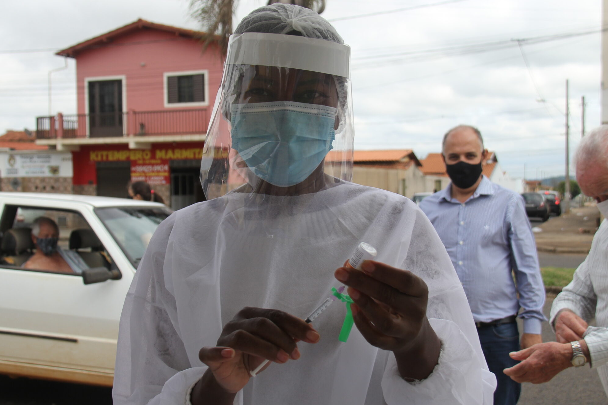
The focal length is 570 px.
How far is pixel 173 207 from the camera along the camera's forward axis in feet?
71.1

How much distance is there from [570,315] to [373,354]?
5.09ft

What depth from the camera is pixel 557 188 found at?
252ft

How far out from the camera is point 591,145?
2.41 m

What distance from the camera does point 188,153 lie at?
859 inches

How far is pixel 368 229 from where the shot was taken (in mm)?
1259

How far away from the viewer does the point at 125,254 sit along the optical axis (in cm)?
442

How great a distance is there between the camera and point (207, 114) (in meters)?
20.5

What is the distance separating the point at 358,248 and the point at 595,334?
1.48 m

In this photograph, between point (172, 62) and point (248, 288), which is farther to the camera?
point (172, 62)

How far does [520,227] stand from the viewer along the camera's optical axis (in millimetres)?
3377

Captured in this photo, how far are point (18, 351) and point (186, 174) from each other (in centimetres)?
1830

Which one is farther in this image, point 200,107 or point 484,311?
point 200,107

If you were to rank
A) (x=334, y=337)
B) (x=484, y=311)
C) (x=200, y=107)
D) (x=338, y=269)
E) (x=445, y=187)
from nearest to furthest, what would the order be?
(x=338, y=269)
(x=334, y=337)
(x=484, y=311)
(x=445, y=187)
(x=200, y=107)

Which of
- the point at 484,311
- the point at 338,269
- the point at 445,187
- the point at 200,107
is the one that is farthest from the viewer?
the point at 200,107

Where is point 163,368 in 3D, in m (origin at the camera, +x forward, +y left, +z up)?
(1.30, 0.33, -0.38)

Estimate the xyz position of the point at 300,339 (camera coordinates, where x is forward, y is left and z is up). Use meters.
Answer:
(1.03, 0.01, -0.25)

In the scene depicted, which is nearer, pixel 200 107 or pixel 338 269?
pixel 338 269

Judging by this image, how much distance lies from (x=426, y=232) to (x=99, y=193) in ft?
78.2

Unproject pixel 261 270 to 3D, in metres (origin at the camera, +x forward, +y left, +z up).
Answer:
(1.26, 0.10, -0.15)

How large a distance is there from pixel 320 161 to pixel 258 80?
0.24m

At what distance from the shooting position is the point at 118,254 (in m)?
4.39

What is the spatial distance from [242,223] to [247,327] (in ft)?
1.05
